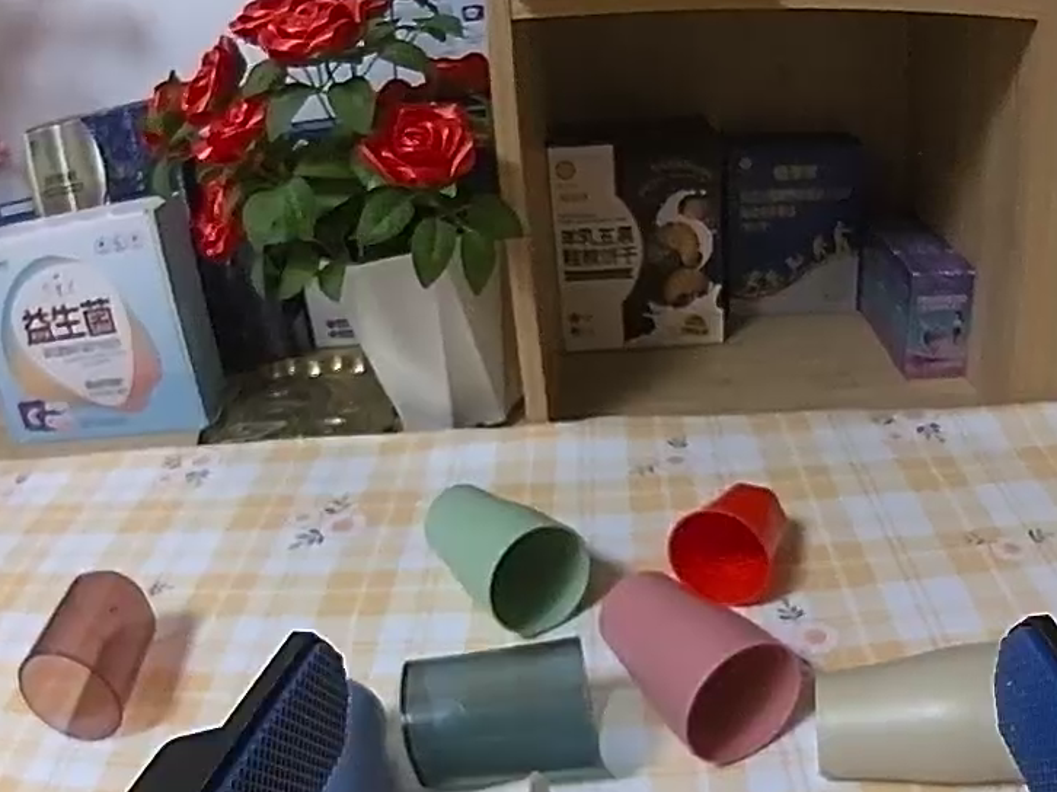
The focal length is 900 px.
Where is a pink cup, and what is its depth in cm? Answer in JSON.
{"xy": [706, 666], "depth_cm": 40.9}
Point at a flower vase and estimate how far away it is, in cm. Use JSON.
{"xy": [431, 344], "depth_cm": 73.4}
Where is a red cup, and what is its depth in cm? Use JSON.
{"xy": [722, 548], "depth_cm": 56.8}
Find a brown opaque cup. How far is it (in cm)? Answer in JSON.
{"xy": [76, 679], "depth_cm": 41.4}
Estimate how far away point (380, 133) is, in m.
0.595
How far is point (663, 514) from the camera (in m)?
0.643
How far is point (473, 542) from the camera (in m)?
0.522
